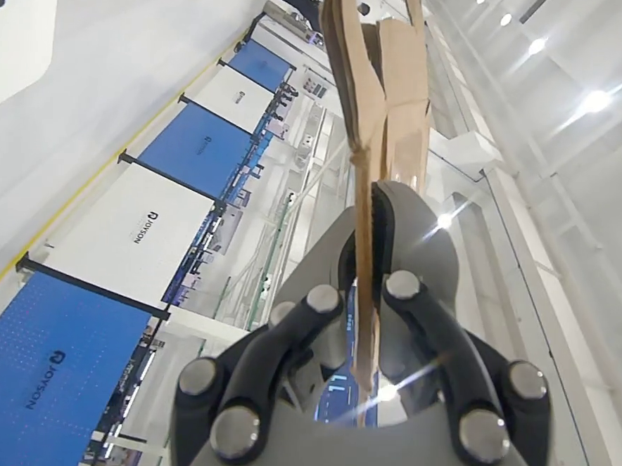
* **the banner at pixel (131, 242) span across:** 102 centimeters
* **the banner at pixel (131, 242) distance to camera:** 322 centimeters
